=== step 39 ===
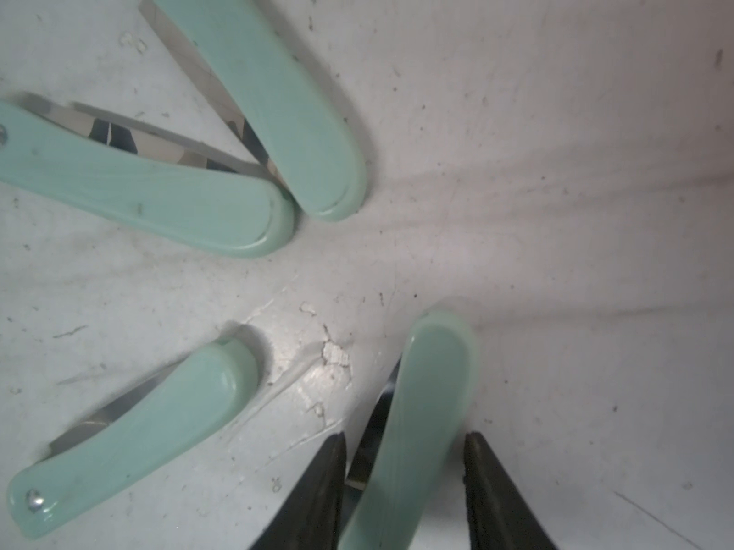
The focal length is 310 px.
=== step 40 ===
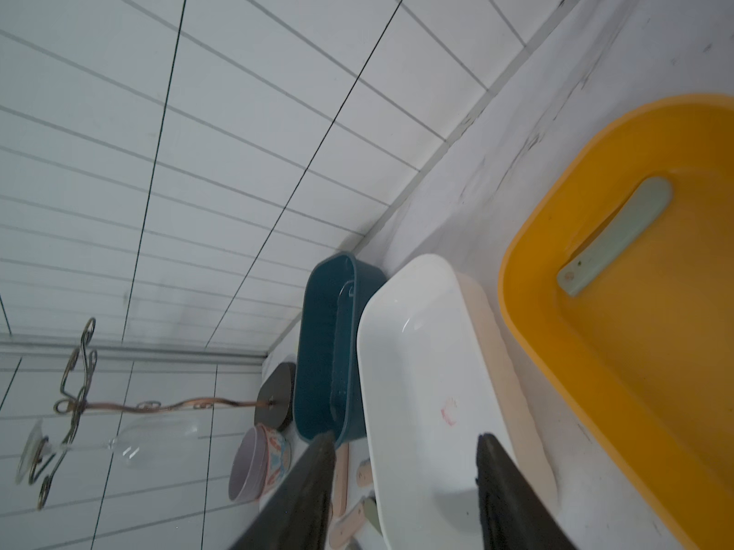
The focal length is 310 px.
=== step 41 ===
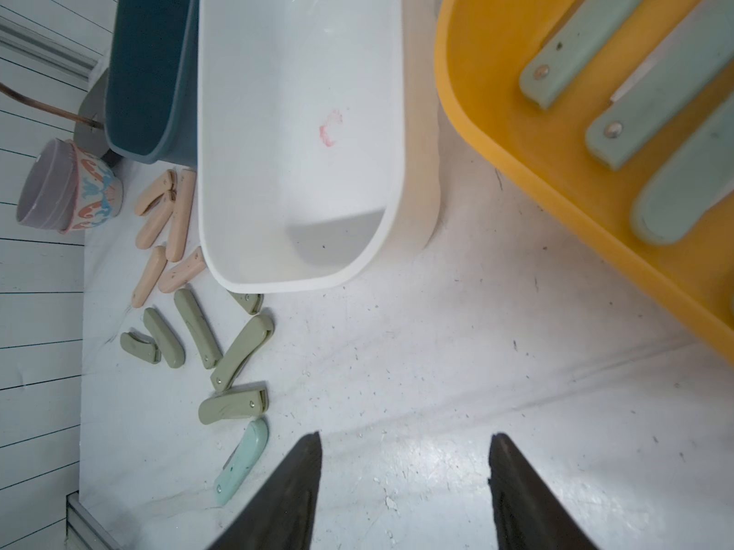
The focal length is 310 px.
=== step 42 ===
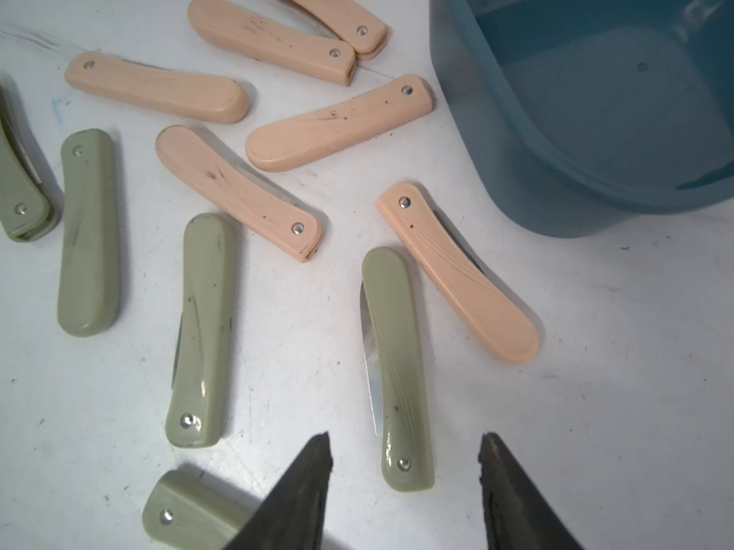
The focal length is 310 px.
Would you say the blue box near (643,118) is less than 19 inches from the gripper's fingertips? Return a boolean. true
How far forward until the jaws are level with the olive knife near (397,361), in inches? 1.8 inches
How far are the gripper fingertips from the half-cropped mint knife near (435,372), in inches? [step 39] 1.1 inches
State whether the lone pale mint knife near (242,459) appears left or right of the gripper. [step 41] left
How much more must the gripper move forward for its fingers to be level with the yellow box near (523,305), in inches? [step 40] 5.3 inches
